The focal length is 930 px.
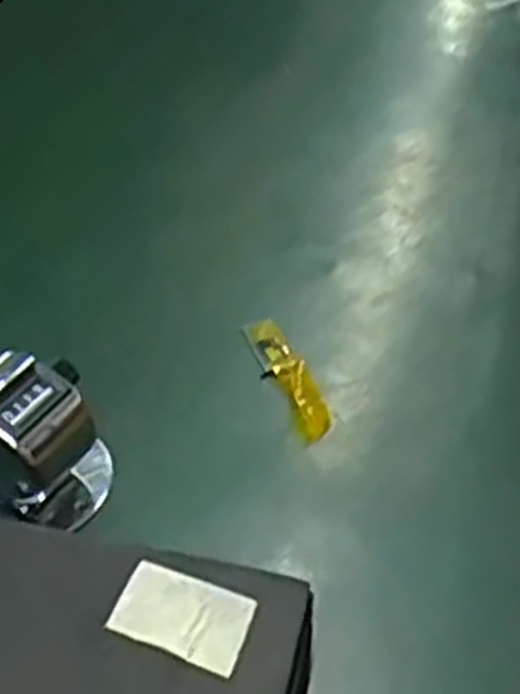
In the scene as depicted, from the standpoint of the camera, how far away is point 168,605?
0.262m

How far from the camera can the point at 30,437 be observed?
0.967 feet

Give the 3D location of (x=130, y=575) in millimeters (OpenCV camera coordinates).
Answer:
(-37, 66, 270)

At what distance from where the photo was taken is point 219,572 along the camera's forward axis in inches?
10.59

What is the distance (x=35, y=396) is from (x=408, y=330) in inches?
6.26

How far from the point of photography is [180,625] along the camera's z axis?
0.257 metres

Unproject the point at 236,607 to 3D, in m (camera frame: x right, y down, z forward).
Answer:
(-0.007, 0.074, 0.261)

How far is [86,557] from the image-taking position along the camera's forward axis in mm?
277

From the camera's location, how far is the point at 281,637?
0.256m

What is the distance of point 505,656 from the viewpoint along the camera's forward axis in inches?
11.27

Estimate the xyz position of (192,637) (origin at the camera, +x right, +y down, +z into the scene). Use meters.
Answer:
(-0.018, 0.080, 0.255)

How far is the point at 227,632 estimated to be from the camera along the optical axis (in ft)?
0.839

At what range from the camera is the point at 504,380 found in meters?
0.372
